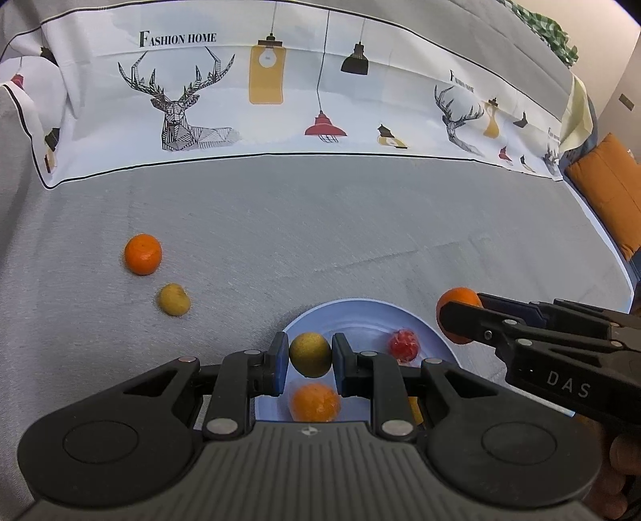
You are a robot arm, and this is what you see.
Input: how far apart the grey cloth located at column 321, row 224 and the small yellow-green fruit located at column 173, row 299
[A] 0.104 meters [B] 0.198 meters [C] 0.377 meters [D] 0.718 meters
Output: [B]
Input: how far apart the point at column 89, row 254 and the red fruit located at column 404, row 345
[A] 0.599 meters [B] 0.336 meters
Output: [B]
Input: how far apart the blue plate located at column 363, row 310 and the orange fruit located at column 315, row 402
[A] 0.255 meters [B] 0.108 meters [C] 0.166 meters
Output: [B]
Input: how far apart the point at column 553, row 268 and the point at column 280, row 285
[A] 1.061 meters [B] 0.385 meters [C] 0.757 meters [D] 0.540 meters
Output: [D]
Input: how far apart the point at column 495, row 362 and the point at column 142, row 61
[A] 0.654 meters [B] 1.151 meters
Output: [A]
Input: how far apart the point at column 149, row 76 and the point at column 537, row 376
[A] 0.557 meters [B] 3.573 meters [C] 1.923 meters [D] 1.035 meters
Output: [A]
